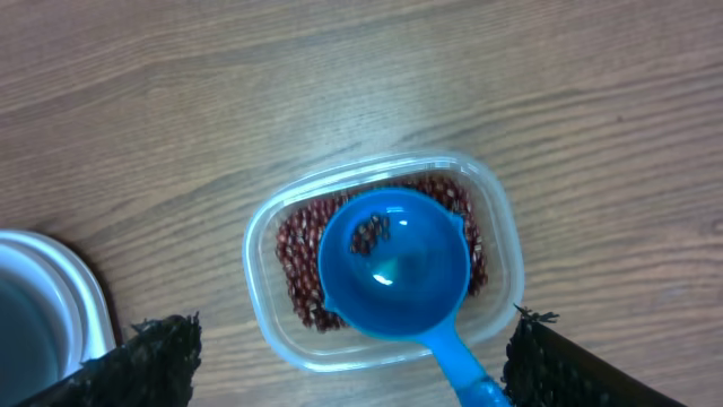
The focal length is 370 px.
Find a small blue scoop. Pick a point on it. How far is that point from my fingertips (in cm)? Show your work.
Where the fingertips would meet: pixel (357, 336), depth ≈ 9.5 cm
Small blue scoop: pixel (395, 289), depth ≈ 25.2 cm
Ahead = object depth - fingertip depth = 25.2 - 9.5 = 15.7 cm
Right of the fingertips ≈ 2.6 cm
Down from the fingertips ≈ 2.6 cm
Distance = √(ahead² + right² + down²) = √(15.7² + 2.6² + 2.6²) = 16.1 cm
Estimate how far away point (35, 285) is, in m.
0.26
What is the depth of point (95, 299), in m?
0.28
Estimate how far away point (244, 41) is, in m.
0.28
